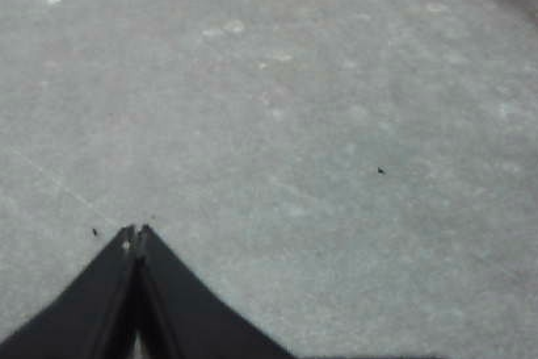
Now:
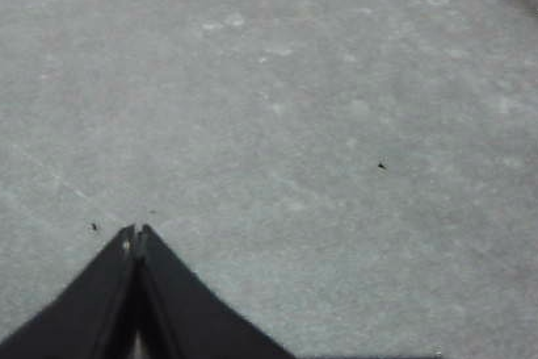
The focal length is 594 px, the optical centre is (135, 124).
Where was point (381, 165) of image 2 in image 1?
[380, 170]
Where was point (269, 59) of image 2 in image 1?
[269, 65]
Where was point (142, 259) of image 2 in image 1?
on the gripper
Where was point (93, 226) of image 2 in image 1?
[94, 232]
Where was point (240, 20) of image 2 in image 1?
[240, 26]
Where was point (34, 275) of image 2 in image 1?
[35, 280]
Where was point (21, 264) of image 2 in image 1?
[22, 270]
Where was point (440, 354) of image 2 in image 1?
[440, 357]
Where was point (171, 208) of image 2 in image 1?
[171, 213]
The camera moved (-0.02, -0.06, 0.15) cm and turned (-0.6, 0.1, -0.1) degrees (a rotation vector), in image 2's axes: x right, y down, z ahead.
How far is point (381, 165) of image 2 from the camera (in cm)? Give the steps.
In image 1: (380, 170)
Lens distortion: small
Corrected for the turn = (380, 170) rotated by (0.6, -0.1, 0.1) degrees = (379, 164)
Shift in x = 379 − 381 = -2 px, too small to triangulate
Depth by eye ≈ 29.9 cm
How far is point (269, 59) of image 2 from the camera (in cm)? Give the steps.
In image 1: (269, 65)
Lens distortion: small
Corrected for the turn = (269, 65) rotated by (0.6, -0.1, 0.1) degrees = (268, 59)
Shift in x = 268 − 269 = -1 px, too small to triangulate
Depth by eye ≈ 38.3 cm
